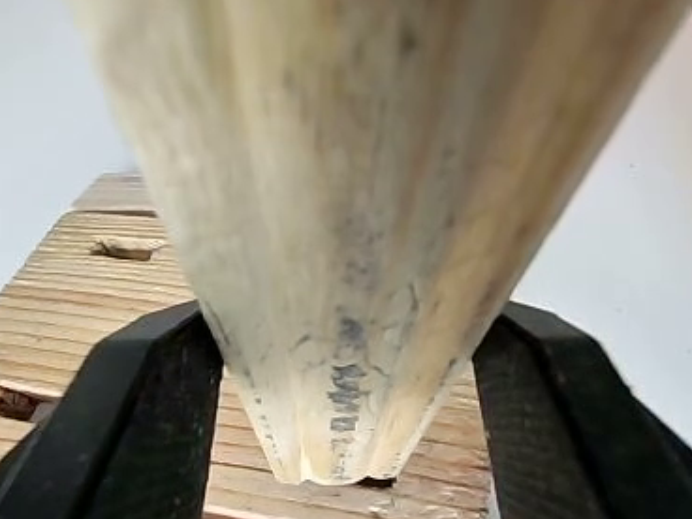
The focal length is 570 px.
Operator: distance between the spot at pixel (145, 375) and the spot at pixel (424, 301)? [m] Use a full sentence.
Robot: Measured point to point, the spot at pixel (145, 375) and the spot at pixel (424, 301) are 0.035 metres apart.
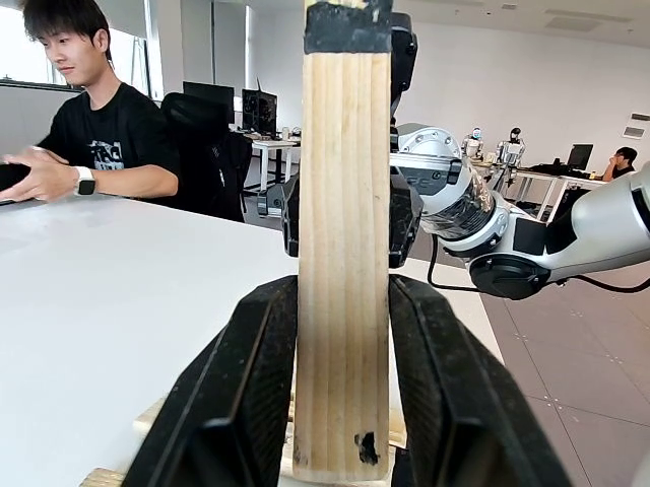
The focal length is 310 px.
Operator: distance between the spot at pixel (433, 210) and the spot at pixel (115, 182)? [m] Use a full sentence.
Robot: Measured point to point, the spot at pixel (433, 210) and the spot at pixel (115, 182) are 0.830 metres apart.
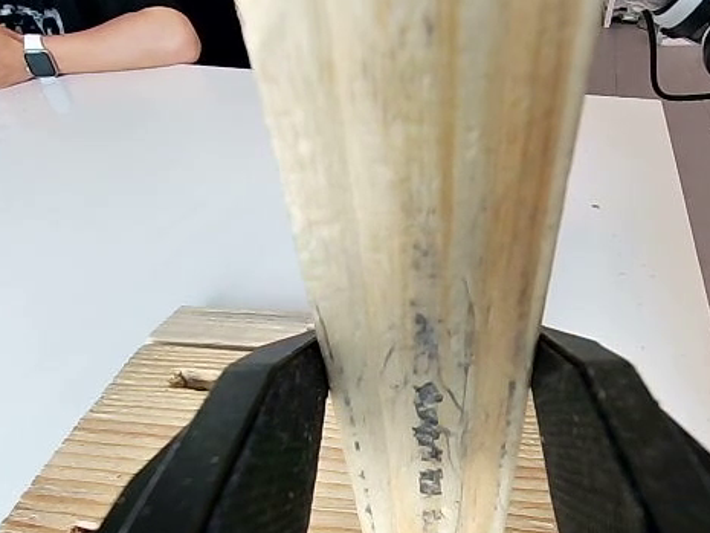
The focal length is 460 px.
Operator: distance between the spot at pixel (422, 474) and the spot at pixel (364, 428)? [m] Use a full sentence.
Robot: Measured point to point, the spot at pixel (422, 474) and the spot at pixel (364, 428) are 0.018 metres apart.
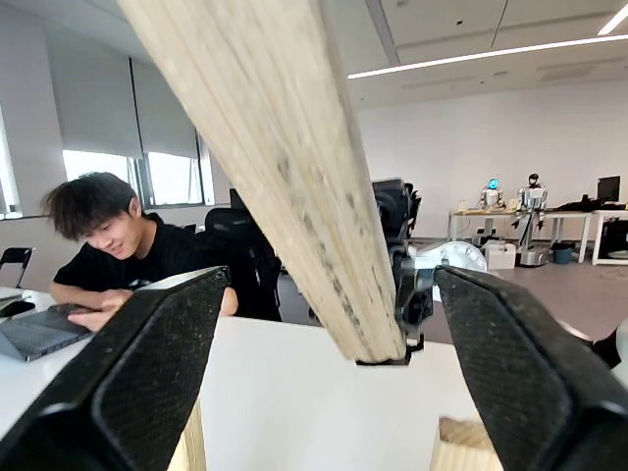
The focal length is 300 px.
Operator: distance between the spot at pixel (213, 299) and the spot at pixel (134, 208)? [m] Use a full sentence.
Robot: Measured point to point, the spot at pixel (213, 299) and the spot at pixel (134, 208) are 0.921 metres apart.
